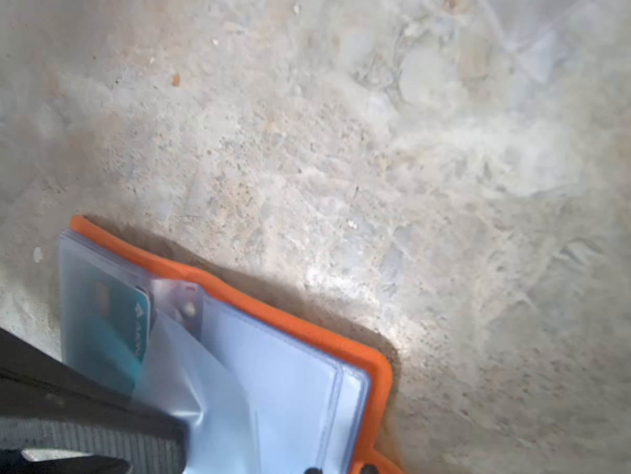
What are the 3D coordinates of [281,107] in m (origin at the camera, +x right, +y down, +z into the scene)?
(-0.010, -0.034, 0.107)

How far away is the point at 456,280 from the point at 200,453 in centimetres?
9.9

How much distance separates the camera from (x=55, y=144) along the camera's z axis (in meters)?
0.161

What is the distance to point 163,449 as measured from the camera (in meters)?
0.102

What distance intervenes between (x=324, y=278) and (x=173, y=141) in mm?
70

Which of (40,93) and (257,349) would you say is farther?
(40,93)

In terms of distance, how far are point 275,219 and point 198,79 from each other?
0.049m

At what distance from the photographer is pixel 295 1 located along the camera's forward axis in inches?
4.02

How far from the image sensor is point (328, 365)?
9.7cm

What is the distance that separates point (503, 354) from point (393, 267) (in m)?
0.034

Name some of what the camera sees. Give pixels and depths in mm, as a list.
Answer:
- orange cover (377, 382): 94 mm
- teal credit card (122, 328): 129 mm

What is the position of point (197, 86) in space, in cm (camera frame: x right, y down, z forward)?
(-3.7, -4.3, 12.1)

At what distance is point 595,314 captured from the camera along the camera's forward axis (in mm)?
73

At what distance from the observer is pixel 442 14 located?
0.085 m

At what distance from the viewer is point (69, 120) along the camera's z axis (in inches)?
6.07

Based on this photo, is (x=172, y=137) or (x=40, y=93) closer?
(x=172, y=137)

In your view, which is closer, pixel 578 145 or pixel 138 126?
pixel 578 145

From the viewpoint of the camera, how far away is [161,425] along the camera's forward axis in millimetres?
106
